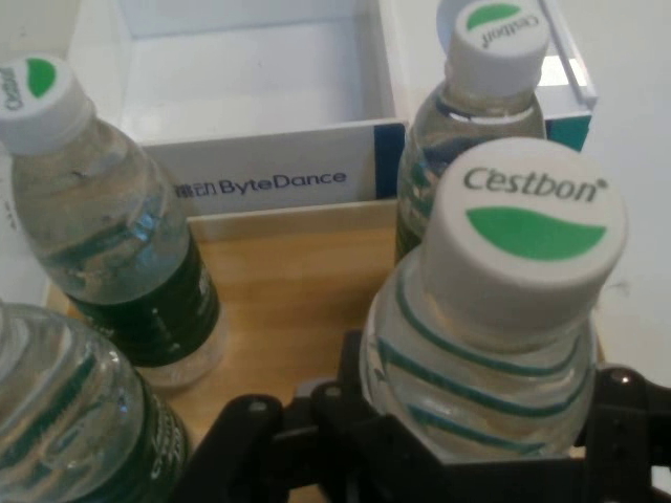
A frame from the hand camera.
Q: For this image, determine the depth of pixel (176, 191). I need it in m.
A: about 0.374 meters
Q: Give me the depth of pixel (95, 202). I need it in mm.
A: about 234 millimeters
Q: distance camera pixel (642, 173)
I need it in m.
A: about 0.407 meters
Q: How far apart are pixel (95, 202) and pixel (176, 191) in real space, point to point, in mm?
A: about 142 millimeters
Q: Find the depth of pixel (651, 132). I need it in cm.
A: about 42.5 centimeters
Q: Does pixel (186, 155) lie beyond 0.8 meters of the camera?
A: nope
